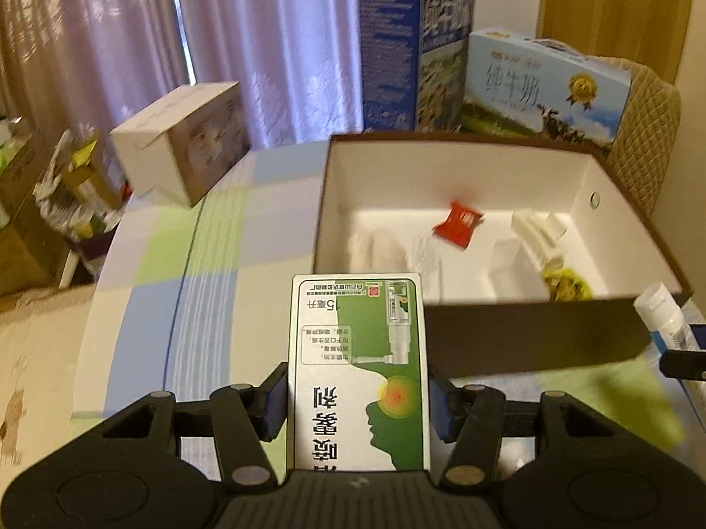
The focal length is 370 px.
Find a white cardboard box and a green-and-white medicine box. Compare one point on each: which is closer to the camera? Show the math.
White cardboard box: at (182, 137), depth ≈ 43.5 cm
Green-and-white medicine box: at (359, 363), depth ≈ 13.5 cm
Compare the depths: 13.5 < 43.5
Closer: green-and-white medicine box
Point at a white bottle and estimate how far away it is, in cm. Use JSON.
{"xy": [668, 318], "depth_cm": 17.5}
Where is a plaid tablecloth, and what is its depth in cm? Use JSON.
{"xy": [206, 285], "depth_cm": 40.6}
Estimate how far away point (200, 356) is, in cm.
34.6
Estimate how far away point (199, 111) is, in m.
0.451
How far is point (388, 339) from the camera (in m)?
0.139
